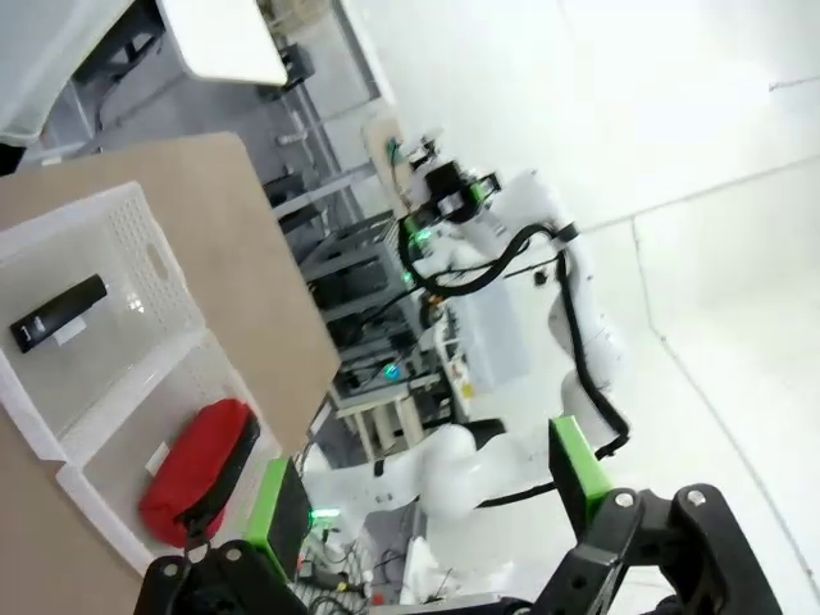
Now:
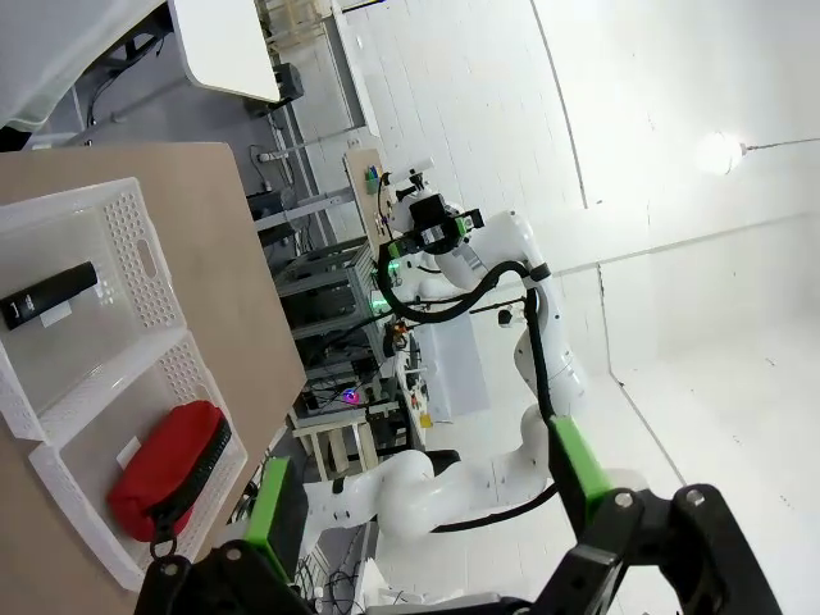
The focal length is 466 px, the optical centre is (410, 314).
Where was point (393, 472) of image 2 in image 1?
[434, 450]
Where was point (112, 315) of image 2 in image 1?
[131, 322]
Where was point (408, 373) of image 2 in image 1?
[447, 344]
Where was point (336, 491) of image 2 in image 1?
[377, 473]
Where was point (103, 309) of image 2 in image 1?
[121, 317]
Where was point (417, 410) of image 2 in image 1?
[458, 381]
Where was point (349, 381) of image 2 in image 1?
[388, 356]
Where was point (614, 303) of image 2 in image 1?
[649, 255]
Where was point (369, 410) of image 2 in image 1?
[410, 385]
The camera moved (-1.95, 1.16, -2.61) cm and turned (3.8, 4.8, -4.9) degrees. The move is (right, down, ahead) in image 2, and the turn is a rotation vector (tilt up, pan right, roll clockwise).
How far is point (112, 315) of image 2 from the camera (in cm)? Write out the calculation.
In image 1: (131, 322)
Lens distortion: too large to triangulate
Depth ≈ 51.3 cm
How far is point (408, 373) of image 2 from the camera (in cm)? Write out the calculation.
In image 1: (447, 344)
Lens distortion: small
Corrected for the turn = (447, 344) rotated by (-3.8, -4.8, 4.9) degrees = (404, 376)
Shift in x = 404 - 408 = -4 px, too small to triangulate
Depth ≈ 249.3 cm
